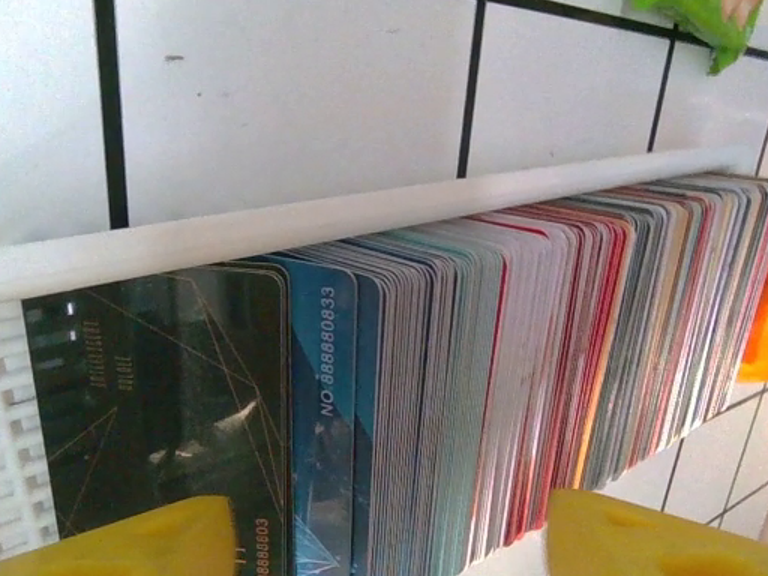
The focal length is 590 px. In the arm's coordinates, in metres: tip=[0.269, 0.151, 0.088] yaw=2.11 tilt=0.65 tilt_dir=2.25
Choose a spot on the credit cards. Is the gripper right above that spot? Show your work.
Credit cards: pixel (494, 374)
Where the gripper would land: (298, 443)
Error right in the picture ≈ 0.043 m
Error up in the picture ≈ 0.006 m
Picture right, in the arm's axes = (cos(yaw), sin(yaw)) = (cos(2.11), sin(2.11)) = (-0.513, 0.858)
Picture up, in the arm's axes = (-sin(yaw), cos(yaw)) = (-0.858, -0.513)
Move = error right × picture right + error up × picture up = 0.043 × (-0.513, 0.858) + 0.006 × (-0.858, -0.513) = (-0.027, 0.034) m
New position = tip + move = (0.269, 0.151) + (-0.027, 0.034) = (0.242, 0.185) m
Length of the move = √((-0.027)² + 0.034²) = 0.043 m
Lined up (within 0.02 m)? 0.043 ≥ 0.02, so no
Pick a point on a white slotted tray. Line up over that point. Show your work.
White slotted tray: pixel (345, 215)
Where the gripper would land: (298, 443)
Error right in the picture ≈ 0.036 m
Error up in the picture ≈ 0.033 m
Picture right, in the arm's axes = (cos(yaw), sin(yaw)) = (cos(2.11), sin(2.11)) = (-0.513, 0.858)
Picture up, in the arm's axes = (-sin(yaw), cos(yaw)) = (-0.858, -0.513)
Move = error right × picture right + error up × picture up = 0.036 × (-0.513, 0.858) + 0.033 × (-0.858, -0.513) = (-0.047, 0.014) m
New position = tip + move = (0.269, 0.151) + (-0.047, 0.014) = (0.222, 0.165) m
Length of the move = √((-0.047)² + 0.014²) = 0.049 m
Lined up before moving (within 0.02 m)? 0.049 ≥ 0.02, so no
